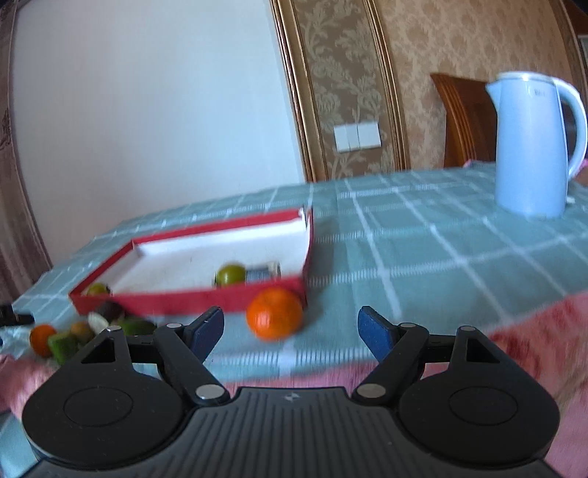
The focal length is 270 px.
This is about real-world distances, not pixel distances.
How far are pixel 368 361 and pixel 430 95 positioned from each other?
3.902 ft

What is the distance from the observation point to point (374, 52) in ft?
2.644

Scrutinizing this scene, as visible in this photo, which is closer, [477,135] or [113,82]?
[113,82]

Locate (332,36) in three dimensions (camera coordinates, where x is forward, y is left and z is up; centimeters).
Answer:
(76.4, -14.5, 74.5)

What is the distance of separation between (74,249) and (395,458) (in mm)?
1325

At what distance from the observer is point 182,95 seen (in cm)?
83.5

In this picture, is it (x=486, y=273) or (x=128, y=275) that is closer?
(x=486, y=273)

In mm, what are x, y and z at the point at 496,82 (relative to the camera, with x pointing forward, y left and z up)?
(299, -340, 270)

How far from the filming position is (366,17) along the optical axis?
0.747 meters

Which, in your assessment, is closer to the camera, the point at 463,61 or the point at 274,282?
the point at 274,282

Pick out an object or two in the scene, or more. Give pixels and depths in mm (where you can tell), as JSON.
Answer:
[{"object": "bench", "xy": [423, 250], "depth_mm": 297}, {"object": "red box", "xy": [206, 294], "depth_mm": 242}, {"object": "orange", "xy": [275, 313], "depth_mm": 201}, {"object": "pale blue kettle", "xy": [533, 143]}]

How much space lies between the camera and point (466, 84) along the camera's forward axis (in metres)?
0.885

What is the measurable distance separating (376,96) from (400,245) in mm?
796

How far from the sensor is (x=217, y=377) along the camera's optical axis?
18.2 centimetres

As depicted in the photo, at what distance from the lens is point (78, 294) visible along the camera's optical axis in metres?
0.292

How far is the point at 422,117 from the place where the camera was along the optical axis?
97.3 cm

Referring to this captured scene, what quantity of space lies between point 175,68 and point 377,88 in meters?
0.750

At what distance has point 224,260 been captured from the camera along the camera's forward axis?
14.46 inches
